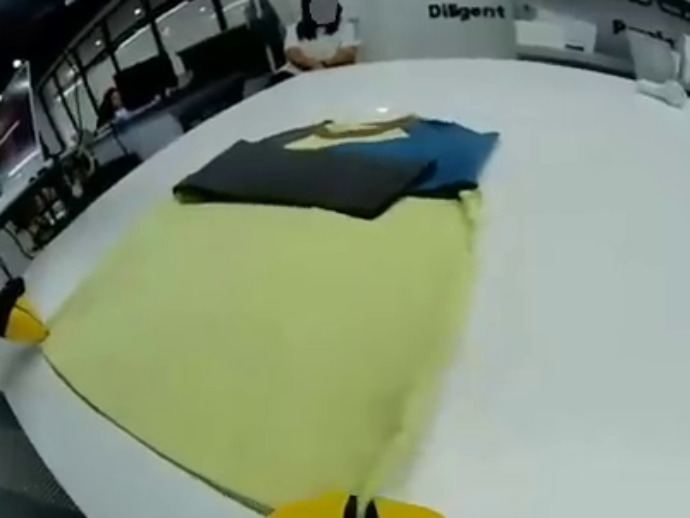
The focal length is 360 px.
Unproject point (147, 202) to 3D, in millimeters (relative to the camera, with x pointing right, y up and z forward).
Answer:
(-274, 91, 454)

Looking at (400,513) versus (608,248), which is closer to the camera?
(400,513)

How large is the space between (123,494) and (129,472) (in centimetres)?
1.3

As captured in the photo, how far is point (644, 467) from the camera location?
0.298 feet

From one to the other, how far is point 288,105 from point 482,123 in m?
0.425

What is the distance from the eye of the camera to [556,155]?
0.310 meters

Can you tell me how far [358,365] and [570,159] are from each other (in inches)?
11.80

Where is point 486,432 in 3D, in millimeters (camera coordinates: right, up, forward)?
(57, -68, 126)

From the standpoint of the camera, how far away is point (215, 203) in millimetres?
361

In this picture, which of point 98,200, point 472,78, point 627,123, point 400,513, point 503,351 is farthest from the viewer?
point 472,78

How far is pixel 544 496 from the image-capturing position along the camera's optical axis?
98 mm

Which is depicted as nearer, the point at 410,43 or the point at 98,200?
the point at 98,200

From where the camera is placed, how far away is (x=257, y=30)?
7.302 ft

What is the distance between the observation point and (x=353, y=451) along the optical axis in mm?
126

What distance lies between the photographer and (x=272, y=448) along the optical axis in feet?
0.444

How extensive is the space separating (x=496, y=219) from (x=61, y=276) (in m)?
0.491

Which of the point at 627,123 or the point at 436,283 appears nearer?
the point at 436,283

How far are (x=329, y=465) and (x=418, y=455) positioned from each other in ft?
0.117

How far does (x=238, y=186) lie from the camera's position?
360mm

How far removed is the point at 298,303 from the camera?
7.82 inches

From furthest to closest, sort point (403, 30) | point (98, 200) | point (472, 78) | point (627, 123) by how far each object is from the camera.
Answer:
point (403, 30)
point (472, 78)
point (98, 200)
point (627, 123)

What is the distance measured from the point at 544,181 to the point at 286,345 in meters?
0.246

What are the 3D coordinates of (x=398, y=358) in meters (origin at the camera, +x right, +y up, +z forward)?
(0.024, -0.044, 0.156)
